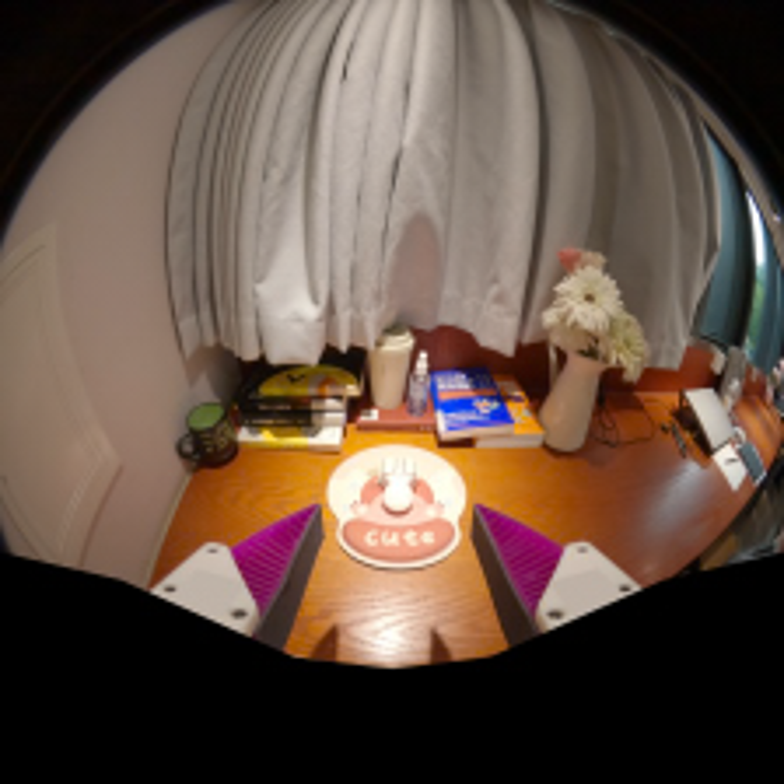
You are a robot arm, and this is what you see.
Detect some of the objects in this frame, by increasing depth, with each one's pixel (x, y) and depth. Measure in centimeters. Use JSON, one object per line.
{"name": "white flower", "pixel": [586, 299], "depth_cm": 39.3}
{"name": "white flower", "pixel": [624, 344], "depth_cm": 39.3}
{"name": "white flower", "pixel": [593, 260], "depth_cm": 39.5}
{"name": "white flower", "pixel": [568, 337], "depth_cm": 44.7}
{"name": "pink cartoon placemat", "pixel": [393, 505], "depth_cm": 44.8}
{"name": "dark green mug", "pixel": [211, 439], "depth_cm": 47.0}
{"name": "white vase", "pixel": [565, 414], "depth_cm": 54.4}
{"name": "yellow book", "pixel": [302, 439], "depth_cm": 55.7}
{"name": "white tumbler", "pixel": [390, 362], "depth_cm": 56.8}
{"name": "yellow book", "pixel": [526, 428], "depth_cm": 57.6}
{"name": "clear spray bottle", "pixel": [418, 397], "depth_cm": 59.5}
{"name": "yellow book", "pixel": [320, 379], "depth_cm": 60.1}
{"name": "black cable", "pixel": [610, 432], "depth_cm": 61.8}
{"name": "red book", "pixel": [369, 418], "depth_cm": 61.9}
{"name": "blue book", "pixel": [467, 400], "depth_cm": 62.4}

